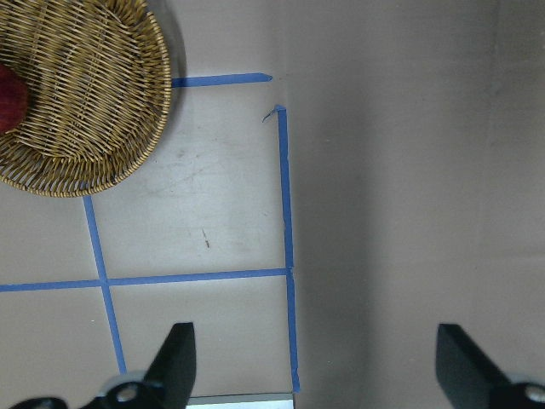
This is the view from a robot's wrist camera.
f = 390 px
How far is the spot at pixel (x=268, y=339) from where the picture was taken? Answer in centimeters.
52.8 centimeters.
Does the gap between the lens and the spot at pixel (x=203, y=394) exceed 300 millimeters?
Yes.
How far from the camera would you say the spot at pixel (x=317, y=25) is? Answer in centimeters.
42.0 centimeters.
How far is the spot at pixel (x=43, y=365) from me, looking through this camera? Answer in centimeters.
53.3 centimeters.
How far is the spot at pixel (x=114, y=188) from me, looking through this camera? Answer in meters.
0.464 meters.
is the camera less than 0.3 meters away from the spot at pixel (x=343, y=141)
No.
